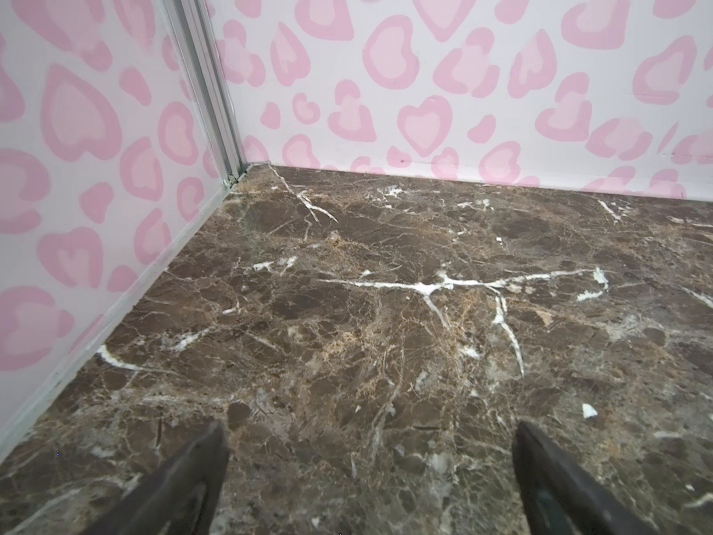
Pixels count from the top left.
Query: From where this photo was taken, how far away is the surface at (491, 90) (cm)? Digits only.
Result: 37.1
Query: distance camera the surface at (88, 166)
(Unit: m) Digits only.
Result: 0.293
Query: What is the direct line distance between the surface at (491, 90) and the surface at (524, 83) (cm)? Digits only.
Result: 3.8
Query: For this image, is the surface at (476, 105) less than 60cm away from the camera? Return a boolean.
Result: true
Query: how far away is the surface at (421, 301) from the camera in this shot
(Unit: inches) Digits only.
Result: 10.6
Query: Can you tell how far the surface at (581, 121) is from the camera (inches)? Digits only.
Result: 14.7
